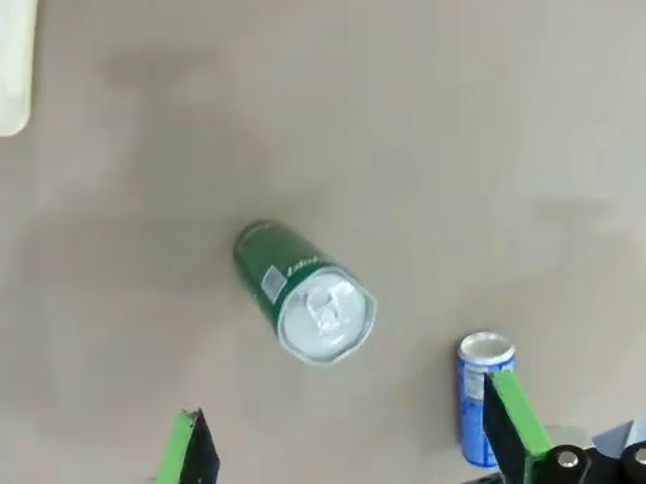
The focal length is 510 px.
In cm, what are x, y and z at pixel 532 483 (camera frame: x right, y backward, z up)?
(4.2, -8.8, -4.9)

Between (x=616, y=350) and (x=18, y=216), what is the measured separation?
0.66 m

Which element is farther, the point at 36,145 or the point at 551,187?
the point at 551,187

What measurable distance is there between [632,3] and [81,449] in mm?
711

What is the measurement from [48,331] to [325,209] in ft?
0.75

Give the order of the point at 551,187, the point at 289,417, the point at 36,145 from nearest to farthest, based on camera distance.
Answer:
the point at 36,145
the point at 289,417
the point at 551,187

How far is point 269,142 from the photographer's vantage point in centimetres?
35.8

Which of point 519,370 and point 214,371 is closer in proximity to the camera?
point 214,371

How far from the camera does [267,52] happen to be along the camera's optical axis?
34.2 cm

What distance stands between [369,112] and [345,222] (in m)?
0.09

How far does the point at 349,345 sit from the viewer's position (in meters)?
0.26

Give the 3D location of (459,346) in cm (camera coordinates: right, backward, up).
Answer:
(12.6, -45.1, -9.7)

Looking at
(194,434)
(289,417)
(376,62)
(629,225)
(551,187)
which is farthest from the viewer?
(629,225)

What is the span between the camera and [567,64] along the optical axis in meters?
0.44

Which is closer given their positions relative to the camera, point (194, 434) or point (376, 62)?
point (194, 434)

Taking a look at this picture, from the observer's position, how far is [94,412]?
0.35 meters

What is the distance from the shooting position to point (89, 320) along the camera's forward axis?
338 mm

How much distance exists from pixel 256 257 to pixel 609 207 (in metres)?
0.41

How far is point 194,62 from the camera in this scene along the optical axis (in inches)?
12.85

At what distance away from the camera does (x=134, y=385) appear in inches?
14.18

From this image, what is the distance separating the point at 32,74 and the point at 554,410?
0.62 m

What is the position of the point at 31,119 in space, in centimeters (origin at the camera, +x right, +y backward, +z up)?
(-19.6, -29.5, 8.3)

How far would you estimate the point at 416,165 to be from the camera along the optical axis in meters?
0.40
